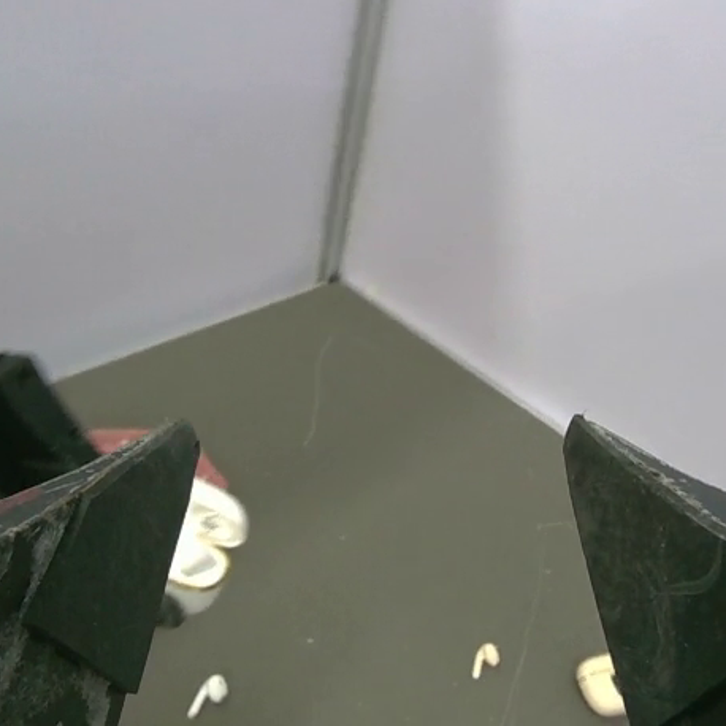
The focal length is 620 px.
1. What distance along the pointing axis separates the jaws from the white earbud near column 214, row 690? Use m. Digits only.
0.02
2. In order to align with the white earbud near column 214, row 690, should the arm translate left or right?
left
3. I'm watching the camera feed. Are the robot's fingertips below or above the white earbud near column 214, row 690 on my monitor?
above
